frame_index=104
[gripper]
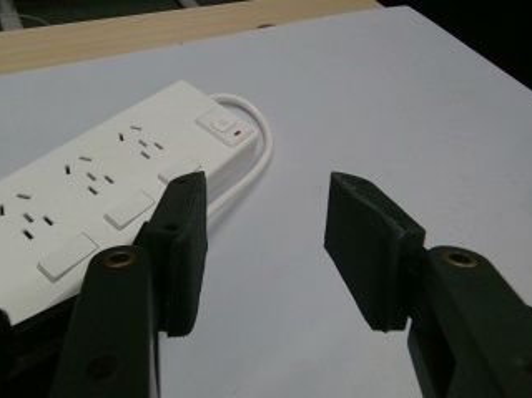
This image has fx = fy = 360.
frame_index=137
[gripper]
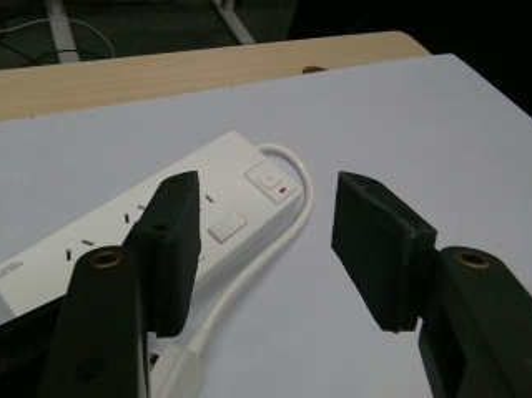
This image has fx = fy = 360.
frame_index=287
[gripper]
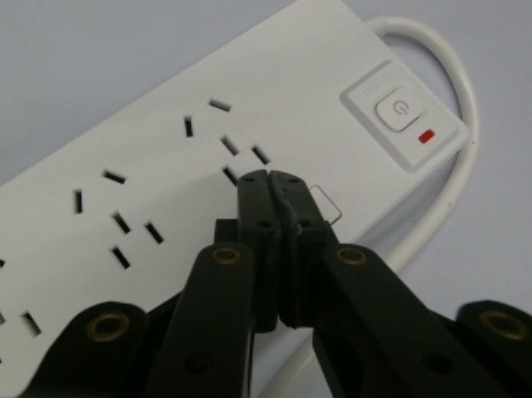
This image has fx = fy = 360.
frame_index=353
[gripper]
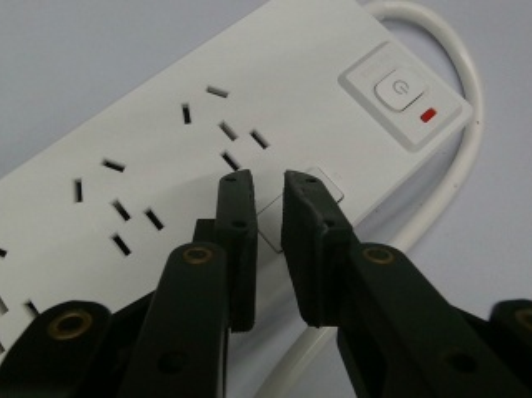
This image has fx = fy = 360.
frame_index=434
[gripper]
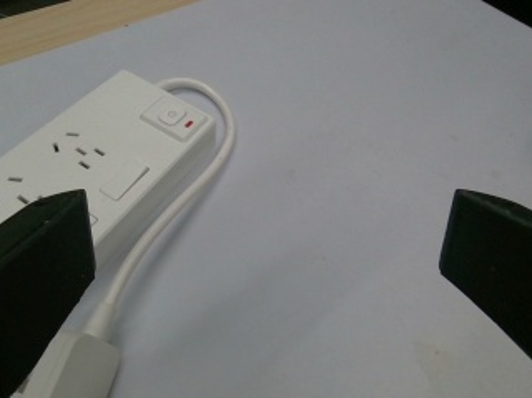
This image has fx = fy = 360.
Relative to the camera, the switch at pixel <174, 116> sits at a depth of 0.239m.
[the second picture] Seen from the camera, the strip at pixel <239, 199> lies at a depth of 0.277m.
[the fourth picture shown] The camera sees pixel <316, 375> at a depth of 0.126m.
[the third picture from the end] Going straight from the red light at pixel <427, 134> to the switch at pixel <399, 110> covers 0.013m.
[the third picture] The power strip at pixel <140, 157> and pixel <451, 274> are 0.126m apart.
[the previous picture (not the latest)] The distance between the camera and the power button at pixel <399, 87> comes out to 0.130m.
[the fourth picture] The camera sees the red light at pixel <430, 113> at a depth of 0.130m.
